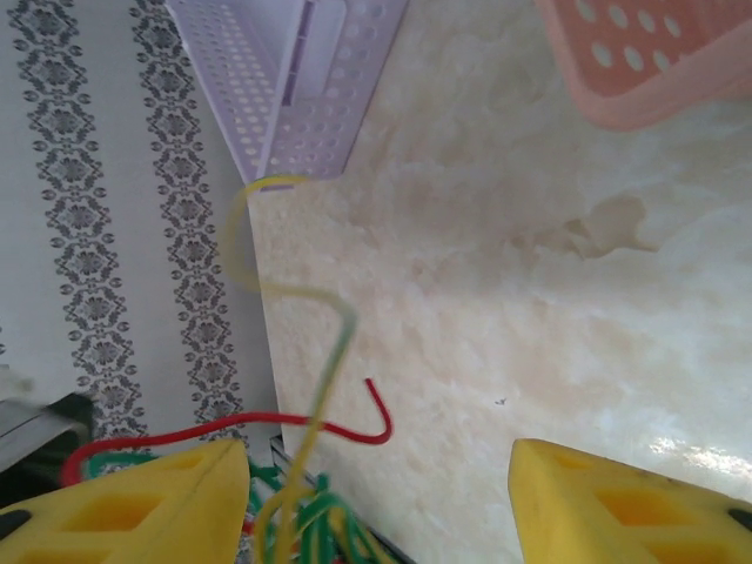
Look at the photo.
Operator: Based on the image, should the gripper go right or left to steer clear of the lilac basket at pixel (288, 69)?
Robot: right
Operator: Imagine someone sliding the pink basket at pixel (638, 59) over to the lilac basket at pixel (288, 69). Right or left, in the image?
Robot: left
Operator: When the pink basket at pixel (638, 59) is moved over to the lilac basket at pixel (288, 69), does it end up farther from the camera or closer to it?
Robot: farther
